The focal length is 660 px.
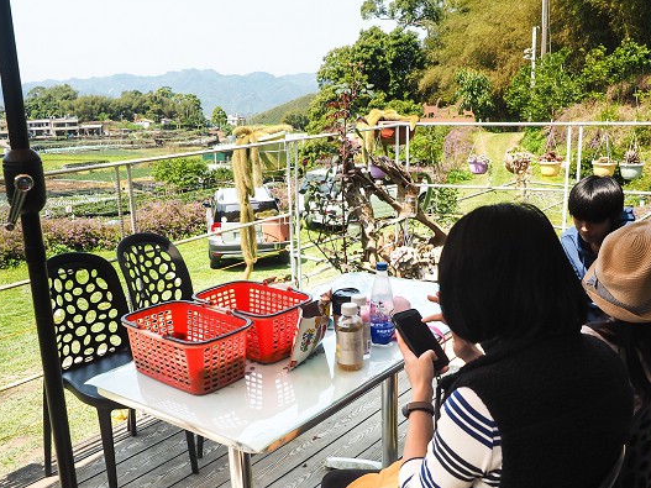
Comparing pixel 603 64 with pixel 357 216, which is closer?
pixel 357 216

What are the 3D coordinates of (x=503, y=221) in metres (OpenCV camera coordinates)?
(0.30, -0.04, 1.10)

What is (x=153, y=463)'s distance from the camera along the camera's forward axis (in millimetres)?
2584

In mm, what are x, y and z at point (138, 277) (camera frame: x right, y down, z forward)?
(-752, 134, 2617)

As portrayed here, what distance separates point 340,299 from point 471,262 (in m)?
1.07

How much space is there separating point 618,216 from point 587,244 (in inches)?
6.1

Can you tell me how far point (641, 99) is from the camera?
1540cm

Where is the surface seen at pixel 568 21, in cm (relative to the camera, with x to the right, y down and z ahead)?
(726, -664, 1987)

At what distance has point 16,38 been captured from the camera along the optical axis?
105 centimetres

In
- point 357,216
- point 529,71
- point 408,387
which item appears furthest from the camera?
point 529,71

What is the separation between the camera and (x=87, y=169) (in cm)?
267

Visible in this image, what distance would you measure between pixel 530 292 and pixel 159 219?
12029mm

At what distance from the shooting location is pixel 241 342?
1.77 meters

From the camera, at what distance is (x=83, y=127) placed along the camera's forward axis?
24.7 meters

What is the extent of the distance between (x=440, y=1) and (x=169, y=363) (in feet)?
133

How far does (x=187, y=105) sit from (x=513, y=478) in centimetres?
3335

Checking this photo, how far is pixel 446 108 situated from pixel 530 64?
486 cm

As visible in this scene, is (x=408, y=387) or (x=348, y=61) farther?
(x=348, y=61)

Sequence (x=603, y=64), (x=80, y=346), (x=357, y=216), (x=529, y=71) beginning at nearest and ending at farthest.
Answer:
(x=80, y=346)
(x=357, y=216)
(x=603, y=64)
(x=529, y=71)

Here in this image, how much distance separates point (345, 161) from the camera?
4.23 m

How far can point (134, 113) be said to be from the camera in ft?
98.3

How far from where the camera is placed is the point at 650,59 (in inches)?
642

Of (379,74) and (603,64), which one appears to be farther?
(379,74)
